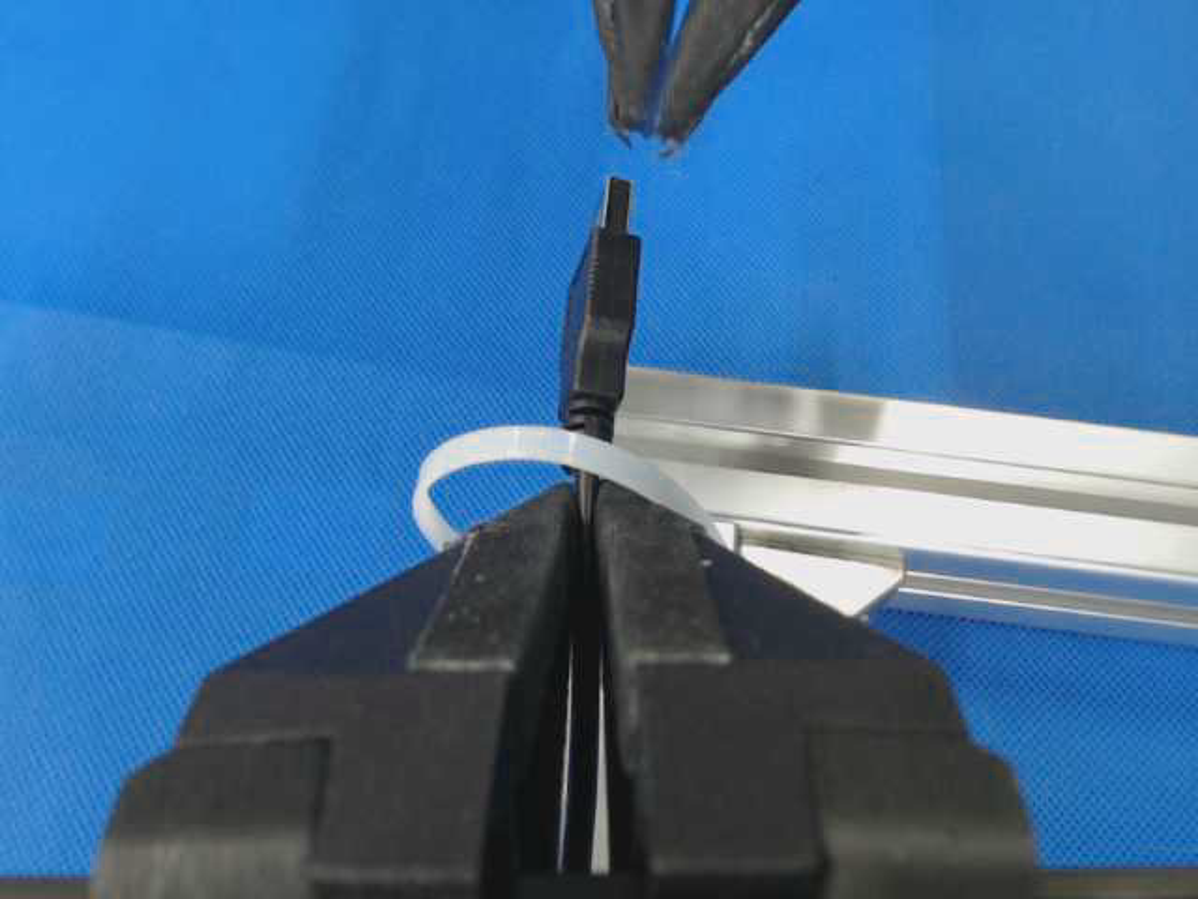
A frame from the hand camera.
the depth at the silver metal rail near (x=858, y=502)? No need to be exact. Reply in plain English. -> The camera is 0.21 m from the silver metal rail near (x=858, y=502).
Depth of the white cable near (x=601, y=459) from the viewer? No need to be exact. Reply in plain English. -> Approximately 0.15 m.
